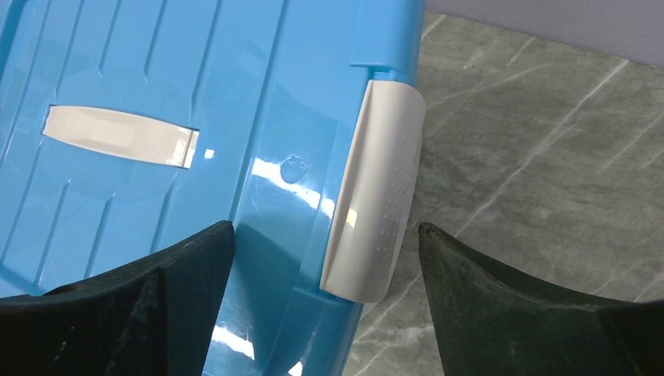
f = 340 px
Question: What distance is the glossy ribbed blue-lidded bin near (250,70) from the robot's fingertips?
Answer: approx 82 millimeters

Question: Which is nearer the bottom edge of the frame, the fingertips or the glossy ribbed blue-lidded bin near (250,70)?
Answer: the fingertips

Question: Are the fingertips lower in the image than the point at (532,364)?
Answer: no

